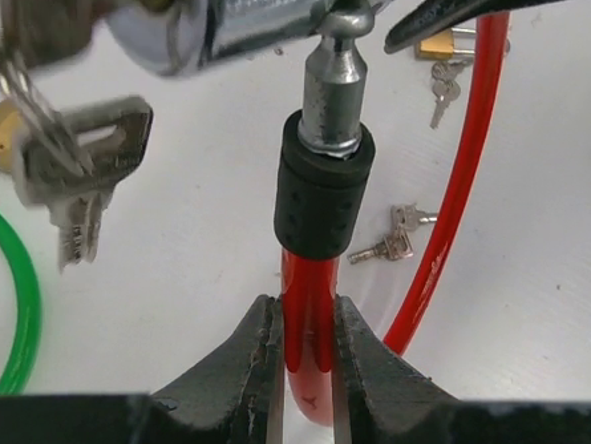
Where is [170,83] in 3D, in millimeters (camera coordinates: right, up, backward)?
(-88, 98, -375)

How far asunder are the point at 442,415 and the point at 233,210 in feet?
1.011

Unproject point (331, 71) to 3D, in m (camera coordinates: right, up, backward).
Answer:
(0.006, 0.024, -0.084)

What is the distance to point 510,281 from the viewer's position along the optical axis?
1.065 ft

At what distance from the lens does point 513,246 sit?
13.17 inches

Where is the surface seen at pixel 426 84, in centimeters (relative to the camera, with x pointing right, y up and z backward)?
(9.7, 10.1, -38.5)

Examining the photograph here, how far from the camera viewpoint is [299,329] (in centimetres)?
12.6

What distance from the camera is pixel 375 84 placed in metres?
0.383

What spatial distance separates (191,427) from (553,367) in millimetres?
317

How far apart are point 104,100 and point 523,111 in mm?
300

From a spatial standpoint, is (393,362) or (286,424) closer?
(393,362)

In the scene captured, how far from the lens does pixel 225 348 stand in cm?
10.1

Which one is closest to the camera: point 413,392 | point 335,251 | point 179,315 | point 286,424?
point 413,392

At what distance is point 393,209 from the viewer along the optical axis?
0.340 meters

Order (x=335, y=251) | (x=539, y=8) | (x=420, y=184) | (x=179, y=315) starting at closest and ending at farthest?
(x=335, y=251)
(x=179, y=315)
(x=420, y=184)
(x=539, y=8)

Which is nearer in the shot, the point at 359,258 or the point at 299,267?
the point at 299,267

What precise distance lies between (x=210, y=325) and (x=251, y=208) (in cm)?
8.0

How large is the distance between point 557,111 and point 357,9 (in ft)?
1.175

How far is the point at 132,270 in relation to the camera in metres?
0.318

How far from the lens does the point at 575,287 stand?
325 mm

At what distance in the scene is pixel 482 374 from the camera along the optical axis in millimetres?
300

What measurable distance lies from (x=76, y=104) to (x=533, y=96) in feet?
1.076

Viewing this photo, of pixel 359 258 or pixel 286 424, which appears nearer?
pixel 286 424
